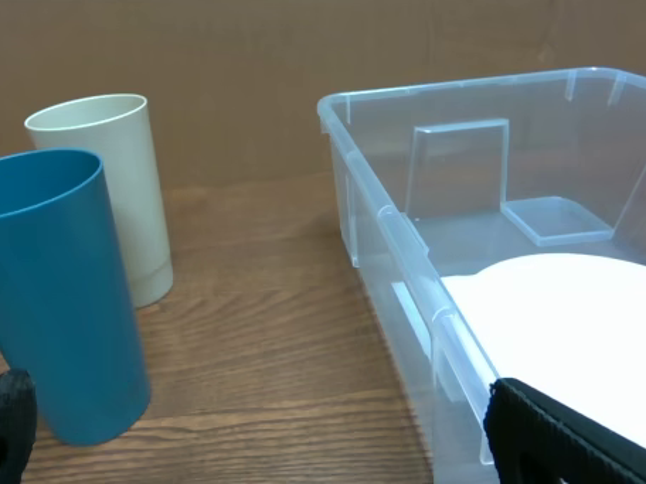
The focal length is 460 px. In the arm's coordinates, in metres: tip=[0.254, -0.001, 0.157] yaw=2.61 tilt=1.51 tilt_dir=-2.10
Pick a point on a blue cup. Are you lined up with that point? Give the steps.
Blue cup: pixel (16, 215)
Where the gripper would land, going straight down: below the picture
Error right in the picture: about -0.109 m
Error up in the picture: about 0.111 m
Picture right, in the arm's axes = (cos(yaw), sin(yaw)) = (cos(2.61), sin(2.61)) = (-0.862, 0.507)
Picture up, in the arm's axes = (-sin(yaw), cos(yaw)) = (-0.507, -0.862)
Move = error right * picture right + error up * picture up = -0.109 * (-0.862, 0.507) + 0.111 * (-0.507, -0.862) = (0.038, -0.151) m
Goal = tip + move = (0.254, -0.001) + (0.038, -0.151) = (0.292, -0.152) m
Distance to move = sqrt(0.038^2 + (-0.151)^2) = 0.156 m
Lined up (within 0.02 m)? 0.156 >= 0.02, so no
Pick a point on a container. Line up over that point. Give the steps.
Container: pixel (497, 170)
Where the gripper would land, going straight down: below the picture
Error right in the picture: about 0.220 m
Error up in the picture: about 0.359 m
Picture right, in the arm's axes = (cos(yaw), sin(yaw)) = (cos(2.61), sin(2.61)) = (-0.862, 0.507)
Picture up, in the arm's axes = (-sin(yaw), cos(yaw)) = (-0.507, -0.862)
Move = error right * picture right + error up * picture up = 0.220 * (-0.862, 0.507) + 0.359 * (-0.507, -0.862) = (-0.372, -0.198) m
Goal = tip + move = (0.254, -0.001) + (-0.372, -0.198) = (-0.118, -0.199) m
Distance to move = sqrt((-0.372)^2 + (-0.198)^2) = 0.421 m
Already lined up (within 0.02 m)? 0.421 >= 0.02, so no
